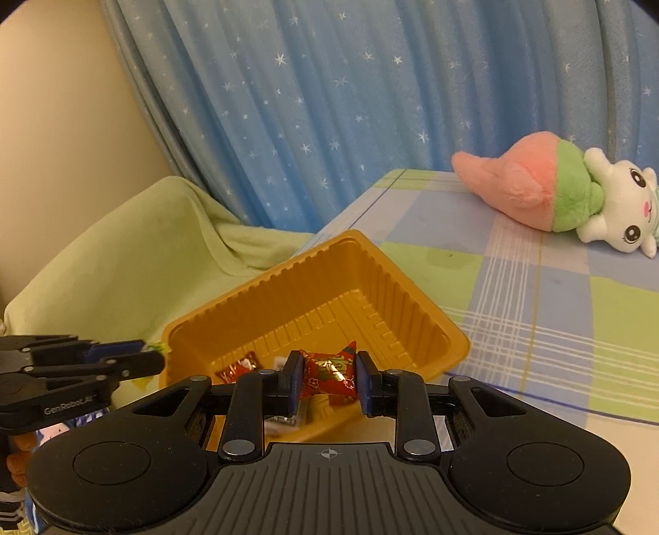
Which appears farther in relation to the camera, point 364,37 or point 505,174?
point 364,37

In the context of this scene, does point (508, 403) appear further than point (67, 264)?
No

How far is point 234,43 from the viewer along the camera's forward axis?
2.283 feet

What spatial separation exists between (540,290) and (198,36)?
1.117m

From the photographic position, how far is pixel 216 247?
1167 millimetres

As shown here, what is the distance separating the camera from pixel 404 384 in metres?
0.088

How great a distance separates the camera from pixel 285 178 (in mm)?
1008

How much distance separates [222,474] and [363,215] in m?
0.511

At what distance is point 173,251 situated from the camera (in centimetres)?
107.7

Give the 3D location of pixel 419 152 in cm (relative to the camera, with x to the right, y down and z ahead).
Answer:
(20.5, -29.7, 62.6)

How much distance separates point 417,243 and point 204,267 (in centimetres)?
99.0

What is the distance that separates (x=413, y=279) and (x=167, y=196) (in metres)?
1.040

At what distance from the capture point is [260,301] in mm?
360

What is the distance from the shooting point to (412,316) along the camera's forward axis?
10.62 inches

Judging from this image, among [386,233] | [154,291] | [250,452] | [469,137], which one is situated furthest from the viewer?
[154,291]

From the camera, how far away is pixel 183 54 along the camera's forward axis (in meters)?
0.795

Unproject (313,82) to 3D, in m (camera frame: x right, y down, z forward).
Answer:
(-0.037, -0.508, 0.651)
